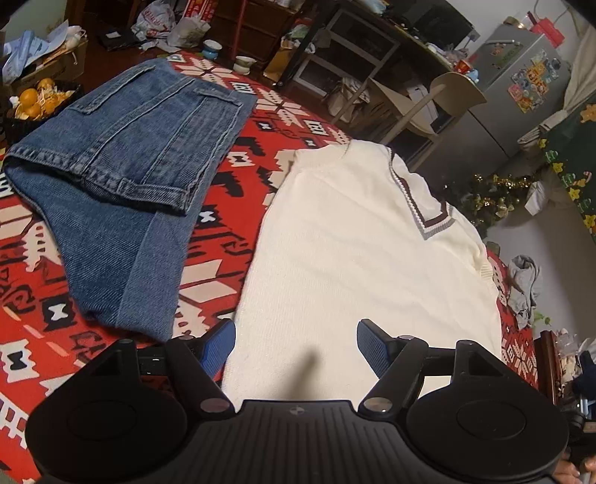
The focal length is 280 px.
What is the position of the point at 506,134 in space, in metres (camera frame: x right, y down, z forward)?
(1.303, -0.783, 1.229)

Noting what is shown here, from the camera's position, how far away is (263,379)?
0.175 m

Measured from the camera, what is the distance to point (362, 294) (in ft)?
0.840

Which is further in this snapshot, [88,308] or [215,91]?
[215,91]

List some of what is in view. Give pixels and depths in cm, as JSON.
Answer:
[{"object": "white knit sweater", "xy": [354, 252], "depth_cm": 27.8}, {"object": "red patterned cloth", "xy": [231, 175], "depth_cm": 26.0}, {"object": "folded blue denim garment", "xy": [123, 179], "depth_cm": 16.8}]

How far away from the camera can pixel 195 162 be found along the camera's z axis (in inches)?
8.10

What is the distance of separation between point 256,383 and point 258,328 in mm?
39

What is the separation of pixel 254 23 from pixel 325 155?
1552 mm

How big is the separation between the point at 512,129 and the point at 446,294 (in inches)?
64.98

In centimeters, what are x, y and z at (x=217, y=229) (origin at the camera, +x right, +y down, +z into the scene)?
(-6.7, -2.5, 22.5)

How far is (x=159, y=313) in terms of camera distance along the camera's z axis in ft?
0.465

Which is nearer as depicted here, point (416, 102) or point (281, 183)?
point (281, 183)

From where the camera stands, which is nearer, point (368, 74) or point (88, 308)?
point (88, 308)

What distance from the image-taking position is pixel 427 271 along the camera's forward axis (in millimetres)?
338

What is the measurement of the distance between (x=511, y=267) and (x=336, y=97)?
146.2 cm

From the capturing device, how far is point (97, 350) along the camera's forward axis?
136 millimetres

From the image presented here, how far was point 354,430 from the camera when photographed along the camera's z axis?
0.052m

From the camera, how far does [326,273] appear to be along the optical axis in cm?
24.7
